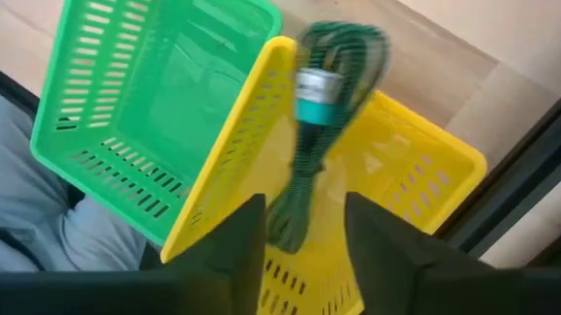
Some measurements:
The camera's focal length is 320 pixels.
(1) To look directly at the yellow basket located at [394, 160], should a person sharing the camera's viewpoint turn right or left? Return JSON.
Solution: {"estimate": "right"}
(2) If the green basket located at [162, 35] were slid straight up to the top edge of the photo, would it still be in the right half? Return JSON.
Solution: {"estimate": "no"}
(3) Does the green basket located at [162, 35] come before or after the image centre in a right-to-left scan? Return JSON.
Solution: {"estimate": "after"}
